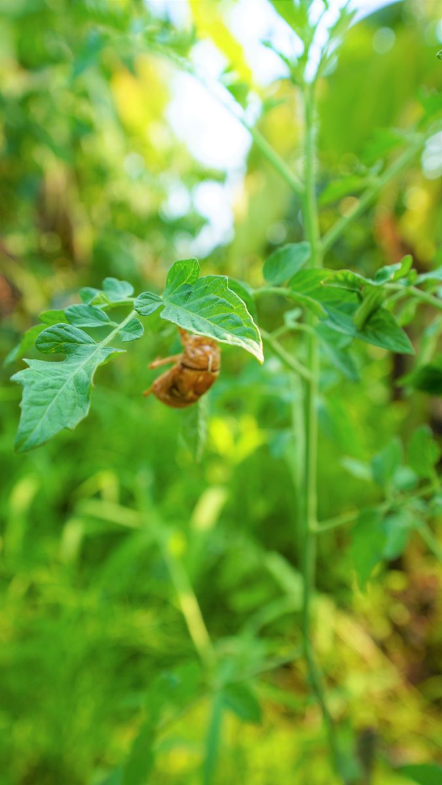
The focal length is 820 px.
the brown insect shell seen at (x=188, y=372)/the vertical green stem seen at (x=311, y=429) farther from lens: the vertical green stem
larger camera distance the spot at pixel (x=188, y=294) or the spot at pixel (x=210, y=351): the spot at pixel (x=210, y=351)
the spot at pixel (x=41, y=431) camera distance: 19 centimeters
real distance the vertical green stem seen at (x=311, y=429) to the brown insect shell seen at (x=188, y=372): 7 centimeters
